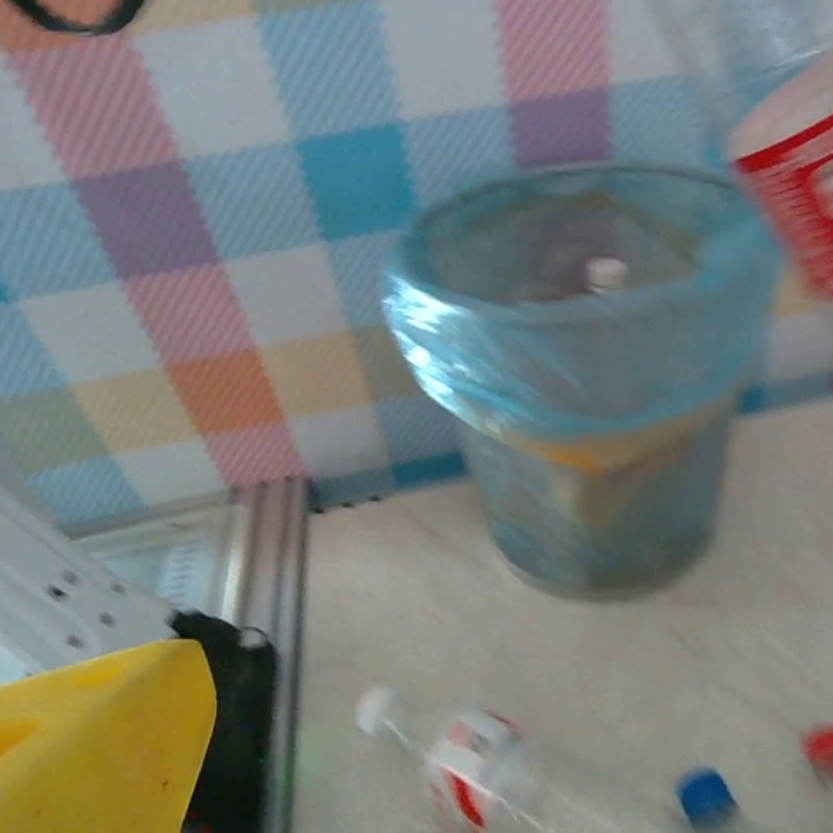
The up/down offset of the red cap at 826,750 from the tool axis, in the tool frame, is 29.0cm down.
To center the white-capped bottle at 470,764 on the tool axis, the gripper moves 3.0cm to the left and 29.6cm down.
To face the blue cap at 708,797 head-on, the hand should translate 11.1cm to the right and 30.8cm down.
